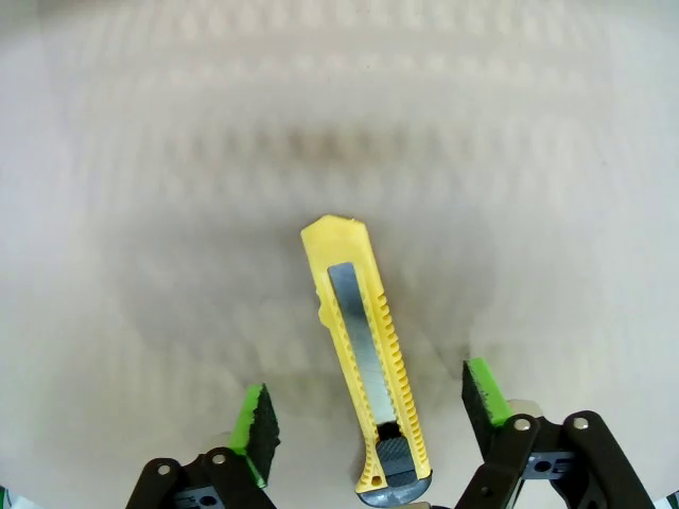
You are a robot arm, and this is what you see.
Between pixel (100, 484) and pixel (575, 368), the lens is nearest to pixel (575, 368).
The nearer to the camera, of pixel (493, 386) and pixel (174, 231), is pixel (493, 386).
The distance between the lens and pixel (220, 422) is 0.160 m.
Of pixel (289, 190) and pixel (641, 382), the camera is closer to pixel (289, 190).
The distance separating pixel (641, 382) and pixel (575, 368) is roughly 0.057 m.
